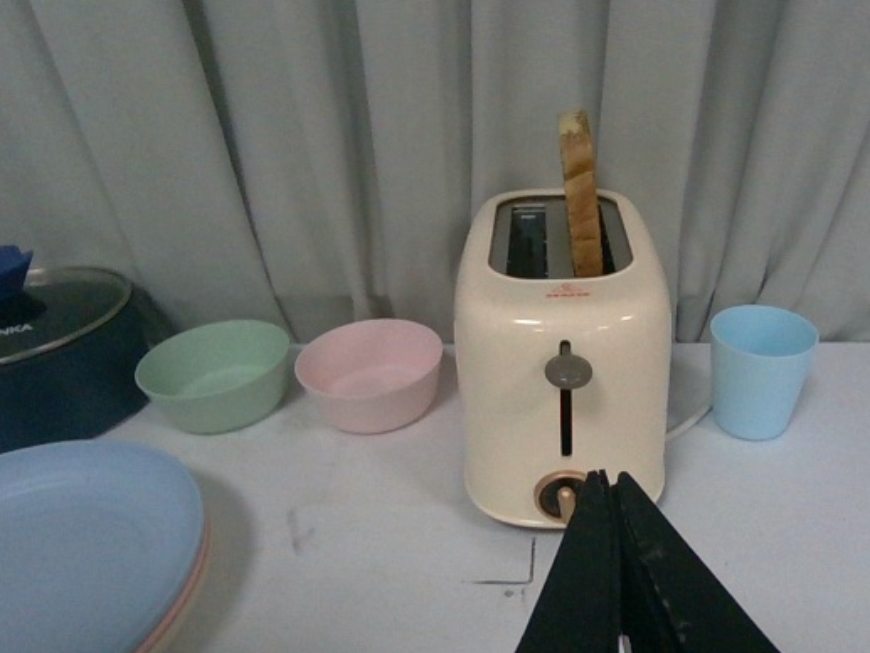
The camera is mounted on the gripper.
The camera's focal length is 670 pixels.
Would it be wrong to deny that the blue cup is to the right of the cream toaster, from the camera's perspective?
Yes
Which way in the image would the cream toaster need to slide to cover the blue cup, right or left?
Right
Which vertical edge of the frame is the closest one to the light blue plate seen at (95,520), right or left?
Left
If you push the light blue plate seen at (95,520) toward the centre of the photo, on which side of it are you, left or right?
Left
